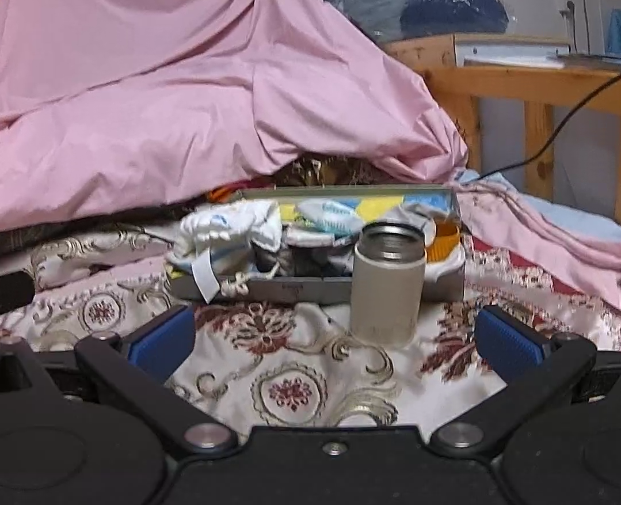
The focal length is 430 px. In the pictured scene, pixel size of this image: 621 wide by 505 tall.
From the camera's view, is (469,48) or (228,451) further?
(469,48)

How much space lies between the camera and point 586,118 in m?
0.464

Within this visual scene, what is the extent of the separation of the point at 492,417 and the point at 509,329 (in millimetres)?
54

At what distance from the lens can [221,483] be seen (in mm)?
50

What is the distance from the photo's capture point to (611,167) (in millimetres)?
448

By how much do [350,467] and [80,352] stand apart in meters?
0.061

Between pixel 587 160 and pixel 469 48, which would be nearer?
pixel 587 160

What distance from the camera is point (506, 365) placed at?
0.105 m

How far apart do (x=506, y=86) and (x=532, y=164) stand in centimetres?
12.8

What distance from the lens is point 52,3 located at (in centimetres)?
105.1

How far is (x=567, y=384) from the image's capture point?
6.8 centimetres

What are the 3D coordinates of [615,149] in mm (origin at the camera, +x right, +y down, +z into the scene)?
(392, -126, 431)

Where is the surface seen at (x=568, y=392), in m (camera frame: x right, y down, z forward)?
(0.050, 0.029, 0.070)

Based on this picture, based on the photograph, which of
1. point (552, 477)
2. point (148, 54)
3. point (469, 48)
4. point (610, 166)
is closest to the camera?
point (552, 477)

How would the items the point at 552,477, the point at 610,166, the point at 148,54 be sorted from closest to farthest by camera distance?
the point at 552,477 → the point at 610,166 → the point at 148,54

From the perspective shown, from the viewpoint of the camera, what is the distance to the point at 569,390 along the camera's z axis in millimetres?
69

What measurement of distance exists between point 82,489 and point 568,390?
0.085 meters

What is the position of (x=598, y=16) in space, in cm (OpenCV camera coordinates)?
(170.7, -137.8, 179.4)

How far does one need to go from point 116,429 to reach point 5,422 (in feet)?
0.069

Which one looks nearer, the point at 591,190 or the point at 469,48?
the point at 591,190

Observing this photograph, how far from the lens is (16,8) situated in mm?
1010

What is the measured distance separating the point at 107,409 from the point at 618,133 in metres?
0.578

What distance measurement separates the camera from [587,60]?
40.9cm
